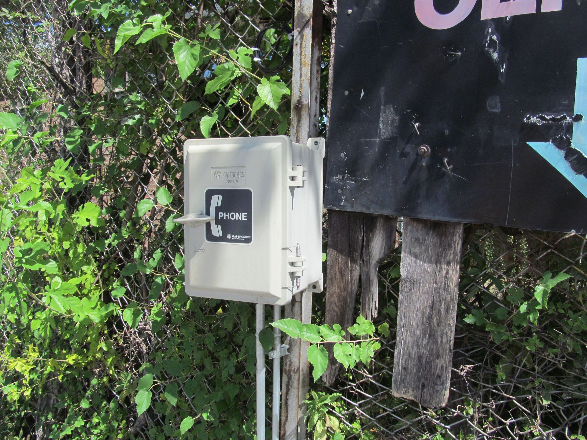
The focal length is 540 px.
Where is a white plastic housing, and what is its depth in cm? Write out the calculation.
Pixel: (266, 220)
Edges: (250, 301), (256, 137)
Span in pixels = √((256 - 250)² + (301 - 137)²) = 164 px
True span ≈ 36.3 cm
Distance = focal length × true span / span in pixels = 540 × 36.3 / 164 = 119.5 cm
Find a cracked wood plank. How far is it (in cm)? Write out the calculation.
Pixel: (426, 311)
Edges: (421, 405), (433, 221)
Span in pixels = √((433 - 421)² + (405 - 221)²) = 184 px
True span ≈ 42.7 cm
Distance = focal length × true span / span in pixels = 540 × 42.7 / 184 = 125.3 cm
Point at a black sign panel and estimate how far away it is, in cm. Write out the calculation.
Pixel: (229, 215)
Edges: (226, 188), (233, 244)
Span in pixels = √((233 - 226)² + (244 - 188)²) = 56 px
True span ≈ 12.6 cm
Distance = focal length × true span / span in pixels = 540 × 12.6 / 56 = 121.5 cm
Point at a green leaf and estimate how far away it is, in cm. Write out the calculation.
Pixel: (185, 57)
Edges: (183, 38), (186, 78)
Span in pixels = √((186 - 183)² + (78 - 38)²) = 40 px
True span ≈ 9.9 cm
Distance = focal length × true span / span in pixels = 540 × 9.9 / 40 = 133.7 cm
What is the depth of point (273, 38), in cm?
139.6
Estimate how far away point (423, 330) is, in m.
1.25
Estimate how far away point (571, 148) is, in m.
1.05
